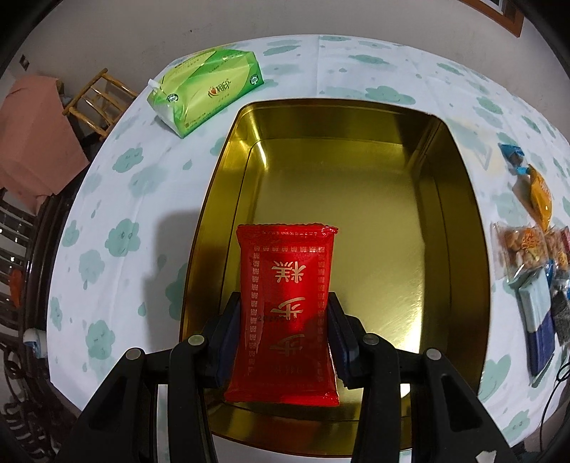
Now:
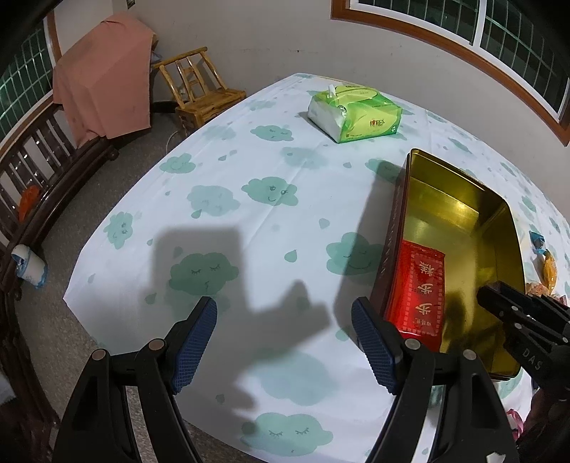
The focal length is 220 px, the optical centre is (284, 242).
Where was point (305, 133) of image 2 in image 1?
[154, 143]
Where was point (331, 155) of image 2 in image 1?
[173, 160]
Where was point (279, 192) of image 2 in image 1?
[127, 237]
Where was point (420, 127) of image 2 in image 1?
[304, 59]
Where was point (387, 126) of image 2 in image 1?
[239, 82]
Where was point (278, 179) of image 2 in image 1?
[126, 221]
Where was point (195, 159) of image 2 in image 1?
[78, 224]
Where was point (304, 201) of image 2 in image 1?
[144, 240]
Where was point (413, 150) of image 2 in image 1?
[245, 108]
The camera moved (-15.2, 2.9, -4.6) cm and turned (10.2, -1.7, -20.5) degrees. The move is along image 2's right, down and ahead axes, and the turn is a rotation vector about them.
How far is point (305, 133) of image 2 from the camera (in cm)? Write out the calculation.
Match in image 1: (154, 143)
Lens distortion: too large to triangulate
Depth by eye: about 31.3 cm
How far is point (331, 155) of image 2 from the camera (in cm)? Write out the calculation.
Match in image 1: (173, 160)
Lens distortion: too large to triangulate
Depth by eye: about 28.3 cm
